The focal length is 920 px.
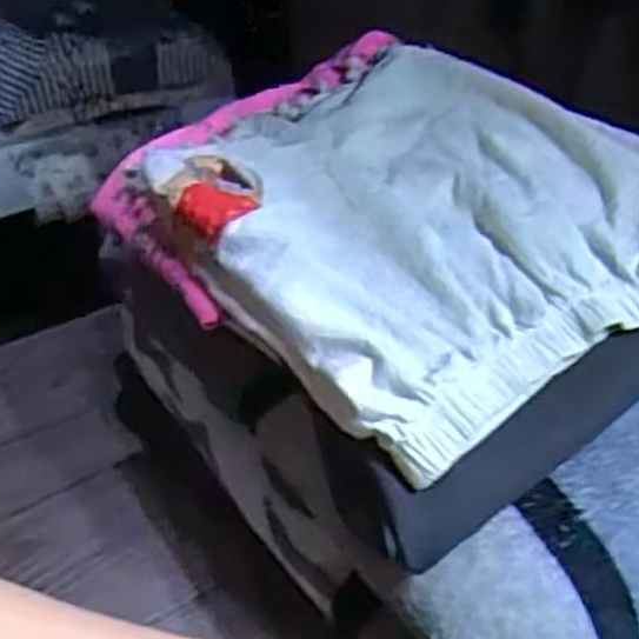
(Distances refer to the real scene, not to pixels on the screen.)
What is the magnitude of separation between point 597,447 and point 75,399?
403mm

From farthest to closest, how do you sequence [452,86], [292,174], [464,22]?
1. [464,22]
2. [452,86]
3. [292,174]

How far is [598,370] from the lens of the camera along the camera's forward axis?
1.542ft

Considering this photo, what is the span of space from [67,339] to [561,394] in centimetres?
45.0

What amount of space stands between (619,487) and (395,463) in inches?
4.96

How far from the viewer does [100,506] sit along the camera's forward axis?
62.8 cm

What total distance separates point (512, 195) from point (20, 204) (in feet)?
2.853

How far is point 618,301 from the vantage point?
0.474 meters

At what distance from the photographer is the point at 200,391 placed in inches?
24.54

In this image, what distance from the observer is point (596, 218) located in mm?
524

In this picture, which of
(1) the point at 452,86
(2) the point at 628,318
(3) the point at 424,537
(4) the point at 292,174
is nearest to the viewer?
(3) the point at 424,537

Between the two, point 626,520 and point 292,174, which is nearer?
point 626,520

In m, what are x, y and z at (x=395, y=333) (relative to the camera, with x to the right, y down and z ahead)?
(0.037, 0.007, 0.443)

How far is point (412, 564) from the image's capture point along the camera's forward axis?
1.391 ft

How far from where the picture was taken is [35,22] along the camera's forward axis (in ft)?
4.052

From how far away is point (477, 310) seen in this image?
0.472 m

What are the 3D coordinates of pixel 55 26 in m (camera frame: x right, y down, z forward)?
(-0.337, -0.378, 1.238)

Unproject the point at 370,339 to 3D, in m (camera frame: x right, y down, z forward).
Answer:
(0.024, 0.009, 0.433)

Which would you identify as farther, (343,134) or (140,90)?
(140,90)

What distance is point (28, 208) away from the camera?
1.249 m

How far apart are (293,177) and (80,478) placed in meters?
0.268

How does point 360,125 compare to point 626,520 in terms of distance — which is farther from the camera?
point 360,125

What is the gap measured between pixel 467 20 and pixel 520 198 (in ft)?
2.224
